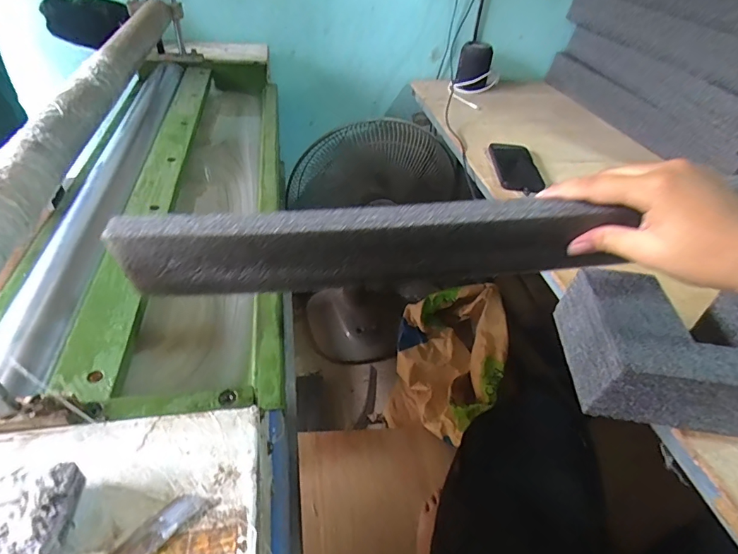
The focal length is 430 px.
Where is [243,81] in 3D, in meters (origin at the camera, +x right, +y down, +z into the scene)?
(-0.295, -0.457, 0.999)

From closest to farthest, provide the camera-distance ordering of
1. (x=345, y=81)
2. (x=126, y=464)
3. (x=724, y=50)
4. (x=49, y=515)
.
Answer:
1. (x=49, y=515)
2. (x=126, y=464)
3. (x=724, y=50)
4. (x=345, y=81)

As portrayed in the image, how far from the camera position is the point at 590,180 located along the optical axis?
0.34 meters

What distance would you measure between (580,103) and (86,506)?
1383mm

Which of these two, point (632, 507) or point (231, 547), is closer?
point (231, 547)

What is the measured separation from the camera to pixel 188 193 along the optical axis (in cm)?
67.4

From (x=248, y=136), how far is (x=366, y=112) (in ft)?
1.75

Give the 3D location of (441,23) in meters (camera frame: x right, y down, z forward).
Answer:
(0.198, -0.693, 1.167)

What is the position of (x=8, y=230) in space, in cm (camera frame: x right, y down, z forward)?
(-27.4, -3.5, 32.4)

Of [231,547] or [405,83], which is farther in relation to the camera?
[405,83]

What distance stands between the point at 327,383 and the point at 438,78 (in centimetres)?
98.6

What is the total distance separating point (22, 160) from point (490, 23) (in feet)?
4.09

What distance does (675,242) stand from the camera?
313 millimetres

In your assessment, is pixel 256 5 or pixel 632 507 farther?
pixel 256 5

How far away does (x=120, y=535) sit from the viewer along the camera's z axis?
270mm

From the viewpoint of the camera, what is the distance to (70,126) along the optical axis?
43.9 cm

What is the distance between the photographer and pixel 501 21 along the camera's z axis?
1216 mm

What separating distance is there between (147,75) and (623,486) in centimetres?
114.8

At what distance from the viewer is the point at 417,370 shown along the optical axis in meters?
1.13

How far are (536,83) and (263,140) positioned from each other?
0.96 meters

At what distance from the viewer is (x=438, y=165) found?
41.50 inches

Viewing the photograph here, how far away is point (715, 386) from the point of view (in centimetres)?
39.2

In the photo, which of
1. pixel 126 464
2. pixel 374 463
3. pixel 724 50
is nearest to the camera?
pixel 126 464
